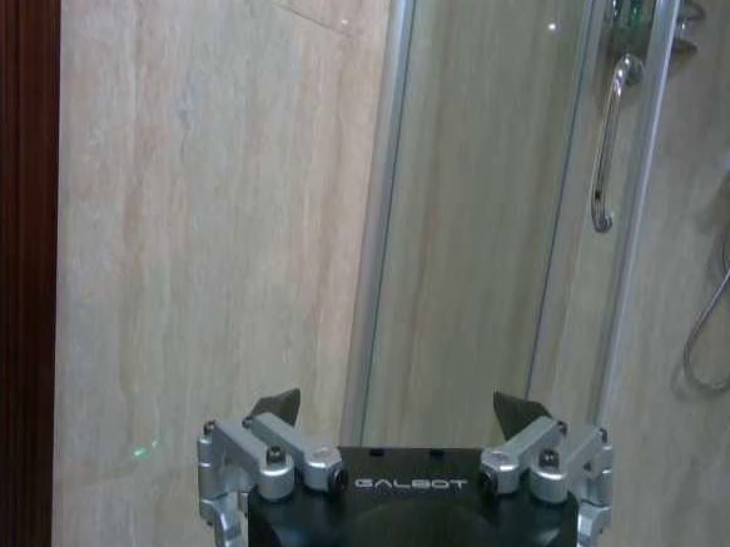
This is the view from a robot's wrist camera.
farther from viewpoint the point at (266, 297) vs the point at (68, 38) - The point at (266, 297).
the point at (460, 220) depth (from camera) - 67.4 centimeters.
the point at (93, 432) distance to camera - 63.7 centimeters.
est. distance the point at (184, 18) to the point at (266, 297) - 35.8 centimeters.
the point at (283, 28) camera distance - 68.7 centimeters.
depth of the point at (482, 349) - 62.7 centimeters.
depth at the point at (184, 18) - 60.8 centimeters.
